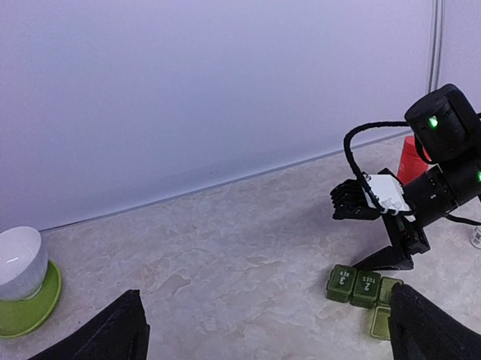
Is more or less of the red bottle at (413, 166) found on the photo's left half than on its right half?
less
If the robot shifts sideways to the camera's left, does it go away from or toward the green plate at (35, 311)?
toward
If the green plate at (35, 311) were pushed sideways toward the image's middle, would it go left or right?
right
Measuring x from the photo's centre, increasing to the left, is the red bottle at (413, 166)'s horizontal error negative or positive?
negative
